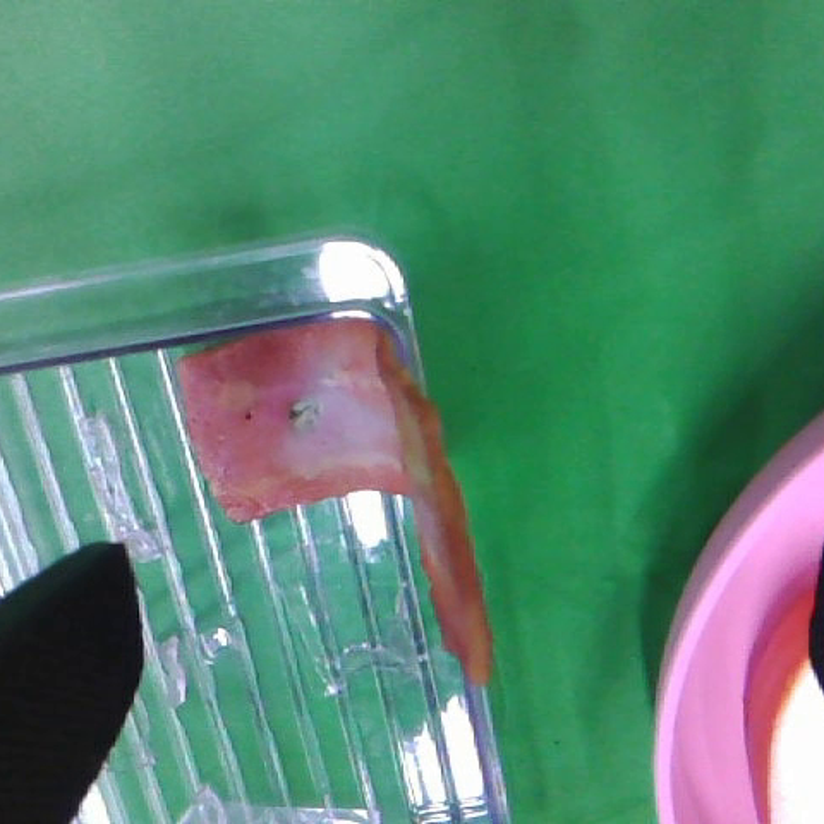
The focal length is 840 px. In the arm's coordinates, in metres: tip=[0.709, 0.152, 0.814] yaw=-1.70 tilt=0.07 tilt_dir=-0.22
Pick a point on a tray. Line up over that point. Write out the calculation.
Tray: at (304, 699)
Going straight down, the gripper lands at: (467, 407)
Gap right in the image: about -0.040 m
Gap up in the image: about -0.080 m
Image right, in the arm's axes = (cos(yaw), sin(yaw)) = (cos(-1.70), sin(-1.70)) = (-0.129, -0.992)
Image up, in the arm's axes = (-sin(yaw), cos(yaw)) = (0.992, -0.129)
Move = gap right * image right + gap up * image up = -0.040 * (-0.129, -0.992) + (-0.080) * (0.992, -0.129) = (-0.074, 0.050) m
New position = tip + move = (0.709, 0.152) + (-0.074, 0.050) = (0.635, 0.202) m
Length of the move = sqrt((-0.074)^2 + 0.050^2) = 0.089 m
Already lined up (within 0.02 m)? 0.089 >= 0.02, so no
